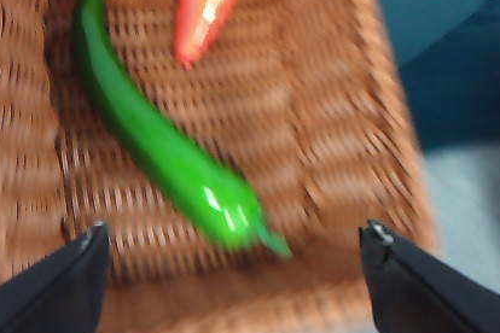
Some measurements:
> Swinging the camera right or left would put the brown wicker basket located at (361, 98) farther from the centre of view. Which is it?
Left.
> Cutting the print down the middle and keeping only the right piece, would you still have most of the pepper located at (158, 142)?
No.
